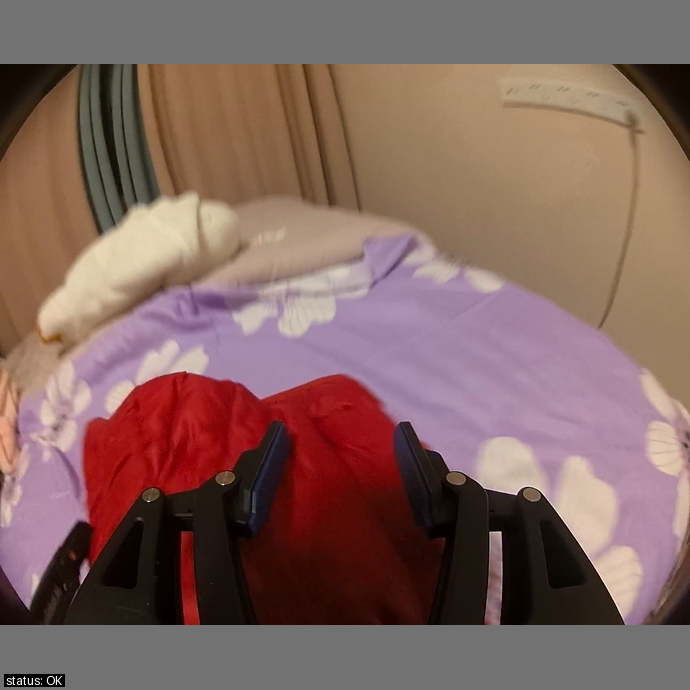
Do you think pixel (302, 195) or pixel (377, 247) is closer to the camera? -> Pixel (377, 247), by the look of it.
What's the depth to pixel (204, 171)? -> Somewhere near 29.5 inches.
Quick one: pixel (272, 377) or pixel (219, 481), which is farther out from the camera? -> I think pixel (272, 377).
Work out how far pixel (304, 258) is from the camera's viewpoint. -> Pixel (304, 258) sits about 16.2 inches away.
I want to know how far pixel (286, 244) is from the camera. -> Maybe 17.1 inches.
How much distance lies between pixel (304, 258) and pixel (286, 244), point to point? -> Around 2.4 inches, point to point.
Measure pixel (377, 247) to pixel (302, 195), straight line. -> It comes to 32.9 inches.
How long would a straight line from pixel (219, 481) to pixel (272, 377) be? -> Around 6.5 inches, point to point.
